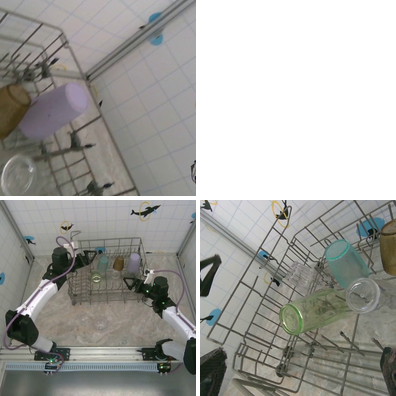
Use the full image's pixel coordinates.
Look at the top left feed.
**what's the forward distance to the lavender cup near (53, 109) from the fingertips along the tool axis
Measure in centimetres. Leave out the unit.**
28.9

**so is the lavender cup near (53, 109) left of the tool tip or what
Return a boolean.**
true

